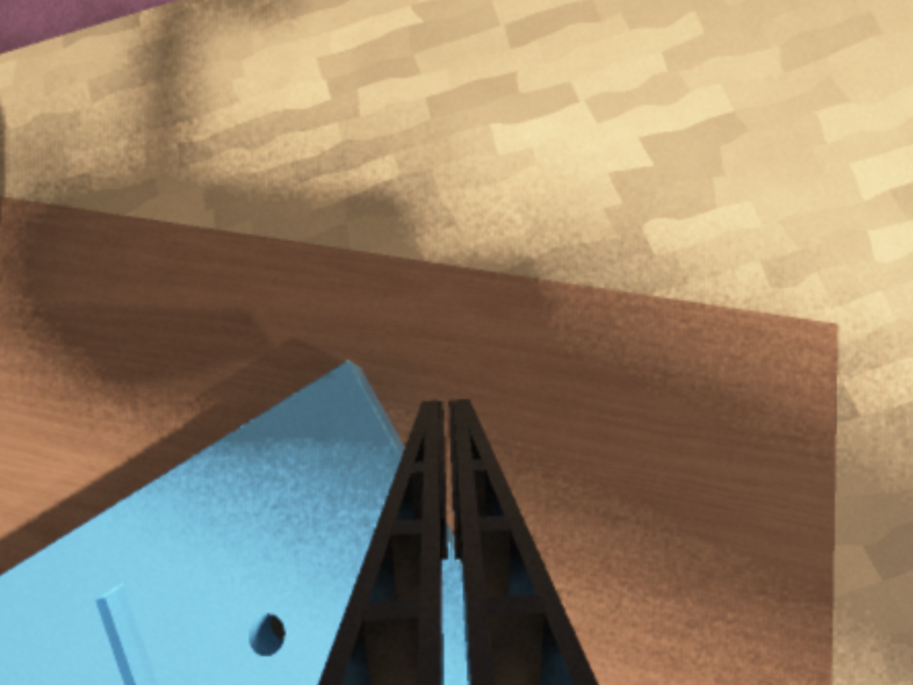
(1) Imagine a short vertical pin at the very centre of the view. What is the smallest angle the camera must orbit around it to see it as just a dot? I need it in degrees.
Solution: ~13 deg
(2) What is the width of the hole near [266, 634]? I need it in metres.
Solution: ~0.01 m
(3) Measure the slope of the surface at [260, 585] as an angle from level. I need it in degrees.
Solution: ~0 deg
